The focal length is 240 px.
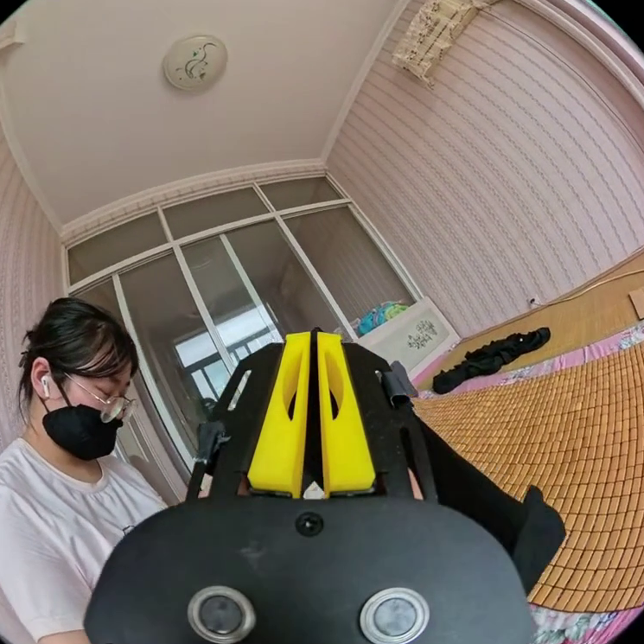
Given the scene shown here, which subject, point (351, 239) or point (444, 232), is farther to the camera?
point (351, 239)

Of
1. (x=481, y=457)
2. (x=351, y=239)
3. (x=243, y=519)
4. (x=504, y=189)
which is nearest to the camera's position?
(x=243, y=519)

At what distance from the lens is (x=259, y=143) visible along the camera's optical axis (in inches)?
78.99

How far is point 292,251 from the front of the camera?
7.412ft

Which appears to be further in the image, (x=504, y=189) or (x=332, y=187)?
(x=332, y=187)

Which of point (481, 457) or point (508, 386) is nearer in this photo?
point (481, 457)

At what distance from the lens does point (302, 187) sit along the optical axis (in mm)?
2548

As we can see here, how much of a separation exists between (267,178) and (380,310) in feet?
6.088

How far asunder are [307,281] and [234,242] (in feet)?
2.504

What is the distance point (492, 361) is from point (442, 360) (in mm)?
703

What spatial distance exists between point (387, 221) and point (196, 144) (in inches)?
79.80

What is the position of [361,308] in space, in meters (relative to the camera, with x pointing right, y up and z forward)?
(0.408, 0.143, 2.463)

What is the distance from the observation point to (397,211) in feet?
7.558

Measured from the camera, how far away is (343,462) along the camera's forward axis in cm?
6.1

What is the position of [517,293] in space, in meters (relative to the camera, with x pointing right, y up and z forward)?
(1.677, 0.260, 1.687)

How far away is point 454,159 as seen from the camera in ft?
5.259

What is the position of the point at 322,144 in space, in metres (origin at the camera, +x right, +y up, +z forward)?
(0.024, 2.081, 2.425)

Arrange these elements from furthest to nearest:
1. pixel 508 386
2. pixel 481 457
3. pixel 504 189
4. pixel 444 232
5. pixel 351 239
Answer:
1. pixel 351 239
2. pixel 444 232
3. pixel 504 189
4. pixel 508 386
5. pixel 481 457

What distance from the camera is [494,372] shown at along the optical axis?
1200mm

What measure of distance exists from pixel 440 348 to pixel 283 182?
2.404 m

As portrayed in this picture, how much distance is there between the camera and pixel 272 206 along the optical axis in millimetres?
2266

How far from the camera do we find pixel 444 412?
3.920ft

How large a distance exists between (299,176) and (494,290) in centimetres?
237.0
